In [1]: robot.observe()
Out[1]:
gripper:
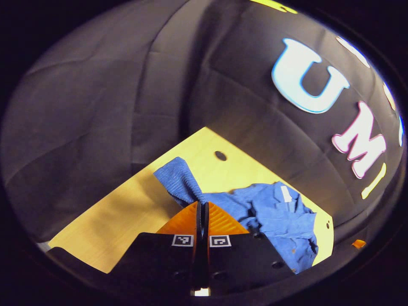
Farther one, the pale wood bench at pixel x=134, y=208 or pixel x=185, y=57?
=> pixel x=185, y=57
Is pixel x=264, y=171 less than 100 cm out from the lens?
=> Yes
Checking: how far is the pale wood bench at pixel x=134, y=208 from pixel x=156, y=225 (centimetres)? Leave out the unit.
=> 6.6
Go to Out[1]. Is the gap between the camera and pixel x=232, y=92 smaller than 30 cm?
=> No
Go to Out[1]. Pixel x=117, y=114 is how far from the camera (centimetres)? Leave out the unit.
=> 45.6
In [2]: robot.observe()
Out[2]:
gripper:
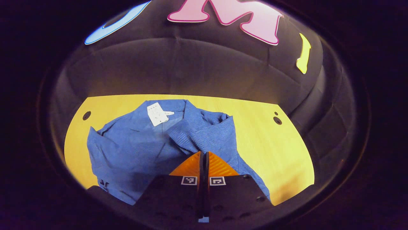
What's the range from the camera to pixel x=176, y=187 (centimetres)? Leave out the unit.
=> 6.0
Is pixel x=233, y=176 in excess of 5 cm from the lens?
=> Yes
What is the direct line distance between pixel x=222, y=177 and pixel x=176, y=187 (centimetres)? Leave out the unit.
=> 4.0
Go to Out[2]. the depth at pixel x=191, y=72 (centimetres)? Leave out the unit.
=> 28.6
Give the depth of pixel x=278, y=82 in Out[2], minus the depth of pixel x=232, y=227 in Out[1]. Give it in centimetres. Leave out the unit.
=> 24.4
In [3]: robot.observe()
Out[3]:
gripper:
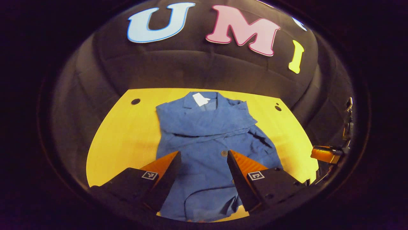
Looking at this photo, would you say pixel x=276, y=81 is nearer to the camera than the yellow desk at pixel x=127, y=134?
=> No
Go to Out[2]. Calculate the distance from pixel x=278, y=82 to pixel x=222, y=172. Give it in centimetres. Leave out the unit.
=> 46.0
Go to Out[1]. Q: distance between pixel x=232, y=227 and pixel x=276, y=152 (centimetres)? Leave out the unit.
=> 53.5
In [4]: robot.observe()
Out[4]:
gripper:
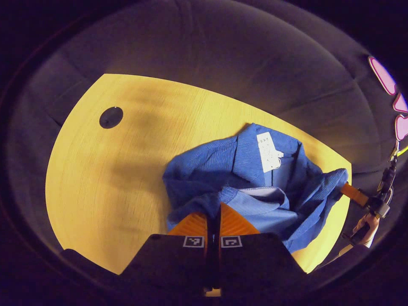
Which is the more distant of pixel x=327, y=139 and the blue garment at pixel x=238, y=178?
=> pixel x=327, y=139
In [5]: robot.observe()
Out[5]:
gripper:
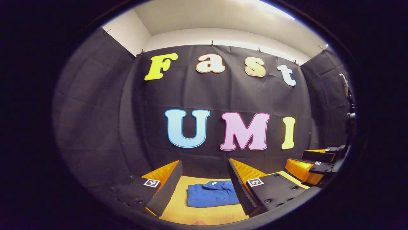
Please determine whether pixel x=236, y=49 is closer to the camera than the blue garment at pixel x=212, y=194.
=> No
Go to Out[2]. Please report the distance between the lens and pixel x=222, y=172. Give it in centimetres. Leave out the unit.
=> 8.9
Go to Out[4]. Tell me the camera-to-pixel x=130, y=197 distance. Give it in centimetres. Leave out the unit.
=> 23.2
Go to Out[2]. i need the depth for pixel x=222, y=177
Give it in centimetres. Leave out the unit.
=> 7.4
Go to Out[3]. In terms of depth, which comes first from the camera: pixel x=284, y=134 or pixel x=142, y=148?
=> pixel x=142, y=148
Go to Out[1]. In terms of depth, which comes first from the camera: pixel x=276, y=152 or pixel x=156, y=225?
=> pixel x=156, y=225
